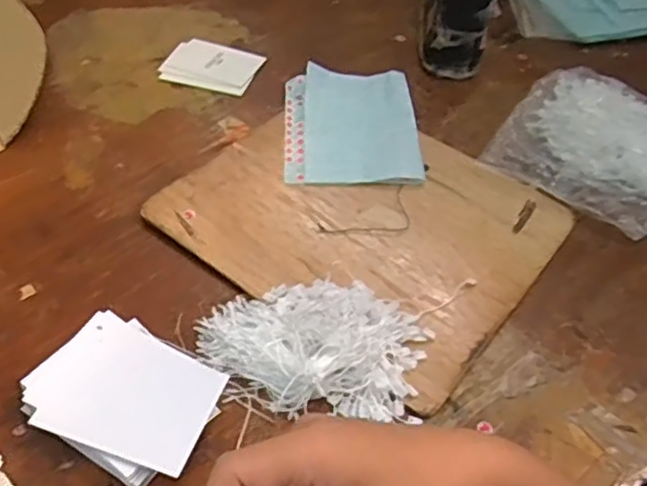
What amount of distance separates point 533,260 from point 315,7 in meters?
0.420

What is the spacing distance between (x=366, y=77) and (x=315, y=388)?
36.2cm

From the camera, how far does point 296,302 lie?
48.0 centimetres

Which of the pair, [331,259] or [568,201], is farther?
[568,201]

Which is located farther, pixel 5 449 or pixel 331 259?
pixel 331 259

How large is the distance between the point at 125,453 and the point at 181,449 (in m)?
0.032

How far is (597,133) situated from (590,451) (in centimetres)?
30.6

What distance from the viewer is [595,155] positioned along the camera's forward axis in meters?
0.605

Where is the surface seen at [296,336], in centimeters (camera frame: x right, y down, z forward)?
(-1.8, 6.4, 45.8)

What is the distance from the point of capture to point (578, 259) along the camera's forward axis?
21.37 inches

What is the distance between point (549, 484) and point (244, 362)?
0.704 feet

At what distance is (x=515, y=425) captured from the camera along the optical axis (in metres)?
0.440

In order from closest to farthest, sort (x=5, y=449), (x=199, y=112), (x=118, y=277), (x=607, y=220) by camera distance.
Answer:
(x=5, y=449) → (x=118, y=277) → (x=607, y=220) → (x=199, y=112)

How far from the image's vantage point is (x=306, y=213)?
552 millimetres

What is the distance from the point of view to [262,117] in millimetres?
640

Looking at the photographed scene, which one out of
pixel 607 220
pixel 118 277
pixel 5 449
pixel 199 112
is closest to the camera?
pixel 5 449

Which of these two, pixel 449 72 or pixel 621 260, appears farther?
pixel 449 72

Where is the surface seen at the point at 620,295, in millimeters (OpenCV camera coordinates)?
(232, 41, 515)

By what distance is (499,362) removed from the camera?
0.473m

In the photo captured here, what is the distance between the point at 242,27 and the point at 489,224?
0.368 metres

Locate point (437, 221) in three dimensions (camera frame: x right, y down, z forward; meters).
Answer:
(0.096, -0.018, 0.555)

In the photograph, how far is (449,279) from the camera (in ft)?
1.677

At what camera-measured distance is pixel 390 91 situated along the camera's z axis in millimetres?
664
